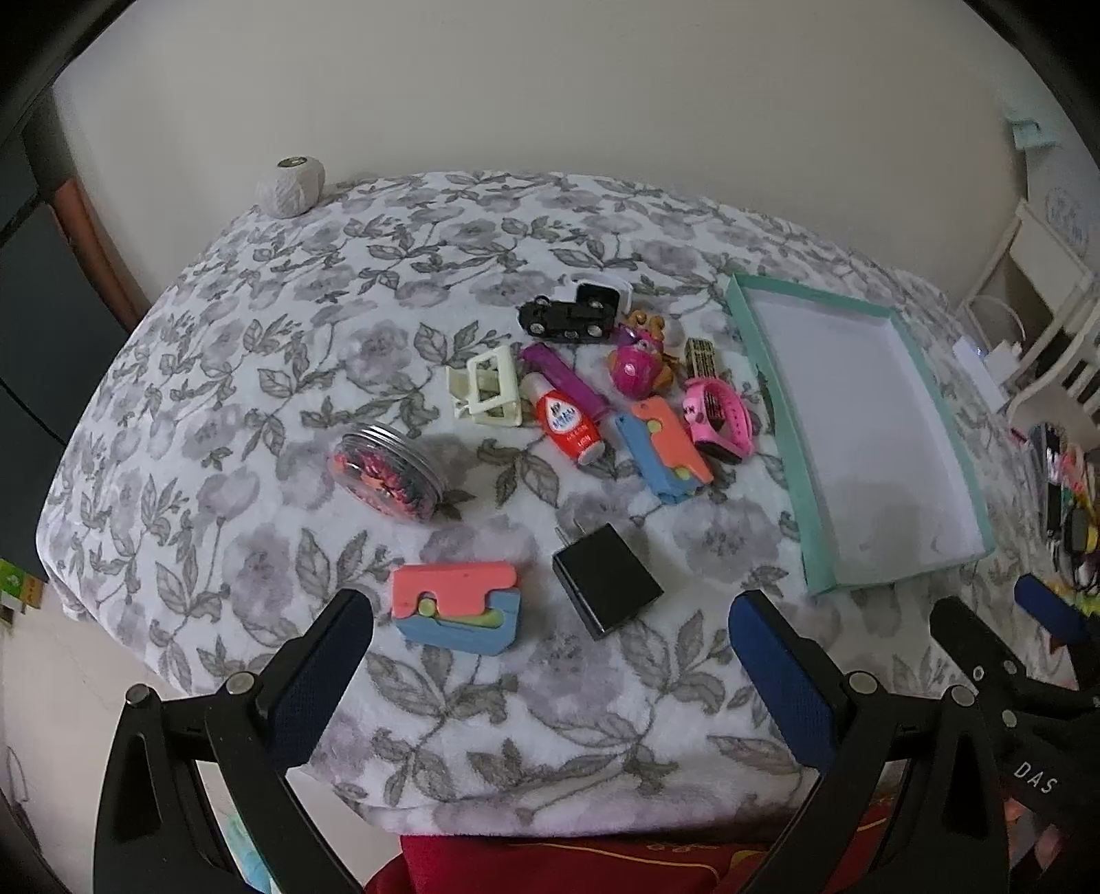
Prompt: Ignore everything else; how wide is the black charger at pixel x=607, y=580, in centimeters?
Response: Roughly 4.1 cm

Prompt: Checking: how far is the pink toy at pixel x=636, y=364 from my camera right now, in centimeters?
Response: Roughly 27.6 cm

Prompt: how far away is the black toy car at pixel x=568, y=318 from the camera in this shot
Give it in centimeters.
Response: Roughly 31.2 cm

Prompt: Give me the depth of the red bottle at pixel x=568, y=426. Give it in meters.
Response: Roughly 0.270 m

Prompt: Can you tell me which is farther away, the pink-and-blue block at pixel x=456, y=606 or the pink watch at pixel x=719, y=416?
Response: The pink watch

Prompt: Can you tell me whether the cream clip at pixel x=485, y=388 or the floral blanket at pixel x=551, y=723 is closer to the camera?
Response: The floral blanket

